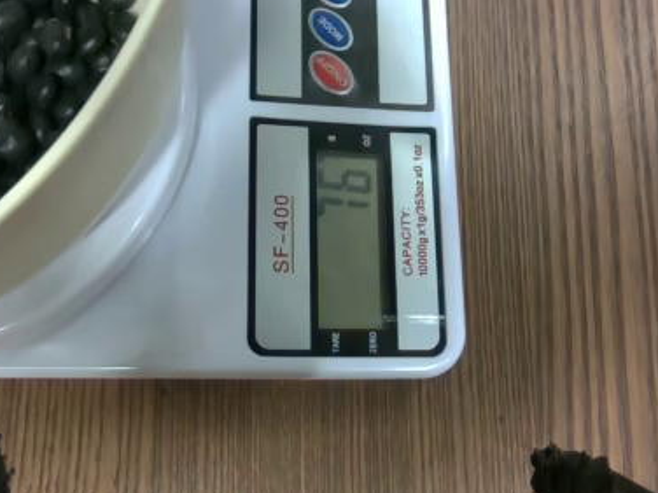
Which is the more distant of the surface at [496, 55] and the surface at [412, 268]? The surface at [496, 55]
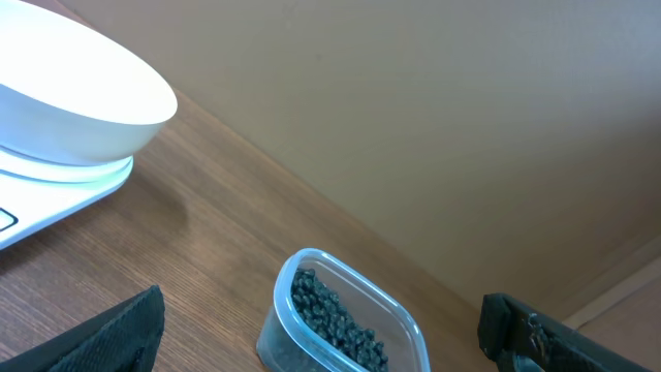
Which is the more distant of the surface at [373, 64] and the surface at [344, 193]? The surface at [344, 193]
